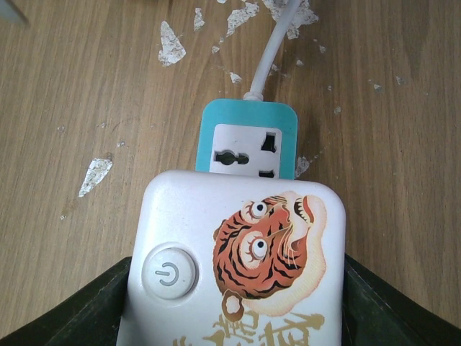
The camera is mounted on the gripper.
(1) If the image were rotated by 180 degrees, would the plug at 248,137 lie to the right or left of the power button at 168,269?
Solution: Left.
(2) Does nudging the plug on its right side, as the camera sees it, move it farther or closer, relative to the power button at 168,269?
Solution: Closer.
(3) If something moved straight from the lens to each object at the same pace, which trip, to the power button at 168,269 or the plug, would be quicker?
Solution: The power button.
